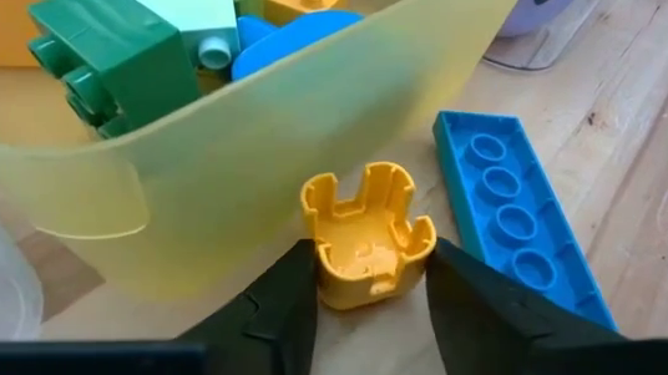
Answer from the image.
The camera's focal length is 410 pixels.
| estimated depth of the yellow block at (368, 233) | 112 millimeters |
| estimated depth of the green block at (105, 39) | 87 millimeters |
| estimated depth of the yellow bin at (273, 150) | 87 millimeters |
| the yellow bin vertical displacement from end effector boresight, wrist camera | up: 34 millimeters |
